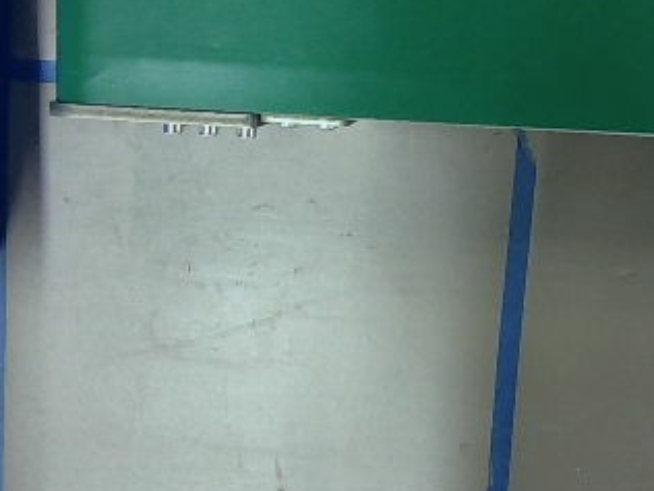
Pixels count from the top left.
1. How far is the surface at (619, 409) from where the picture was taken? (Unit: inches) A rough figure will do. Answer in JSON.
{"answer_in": 17}
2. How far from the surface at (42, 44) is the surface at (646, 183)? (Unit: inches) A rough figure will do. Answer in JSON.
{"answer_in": 11}
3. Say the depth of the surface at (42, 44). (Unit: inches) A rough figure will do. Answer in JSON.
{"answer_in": 17}
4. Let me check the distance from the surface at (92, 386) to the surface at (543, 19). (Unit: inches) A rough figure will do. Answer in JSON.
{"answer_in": 11}
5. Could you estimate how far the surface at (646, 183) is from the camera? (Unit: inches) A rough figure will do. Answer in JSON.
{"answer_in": 17}
